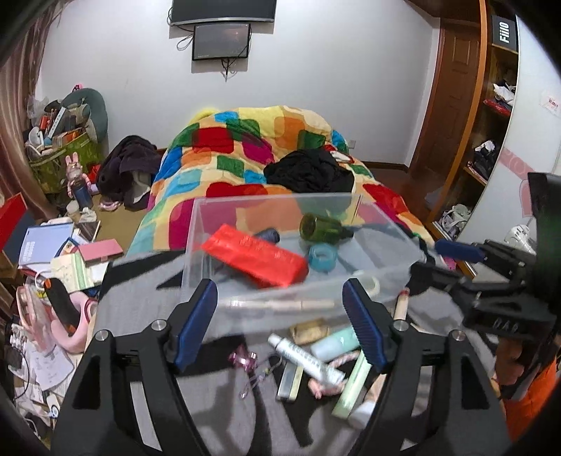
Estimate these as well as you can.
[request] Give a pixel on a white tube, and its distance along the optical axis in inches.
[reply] (305, 357), 6.7 in
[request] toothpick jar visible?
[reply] No
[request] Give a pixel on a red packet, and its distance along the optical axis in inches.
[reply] (255, 254), 10.3 in
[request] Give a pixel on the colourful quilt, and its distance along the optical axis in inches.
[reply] (245, 147), 30.1 in
